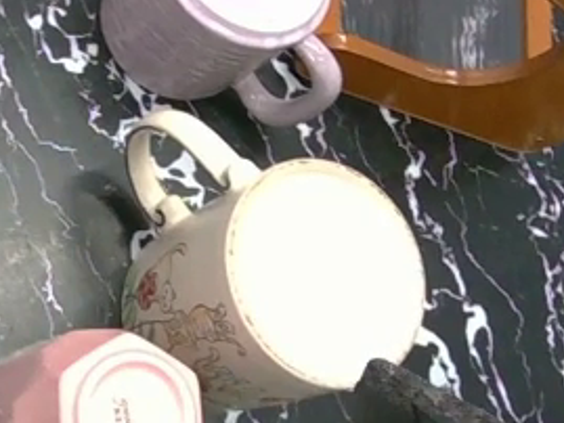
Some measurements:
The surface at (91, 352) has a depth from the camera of 32.9 centimetres.
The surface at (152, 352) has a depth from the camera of 34.2 centimetres.
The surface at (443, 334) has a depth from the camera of 56.9 centimetres.
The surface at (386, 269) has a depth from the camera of 41.2 centimetres.
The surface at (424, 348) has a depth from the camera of 55.9 centimetres.
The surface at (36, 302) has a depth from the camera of 43.4 centimetres.
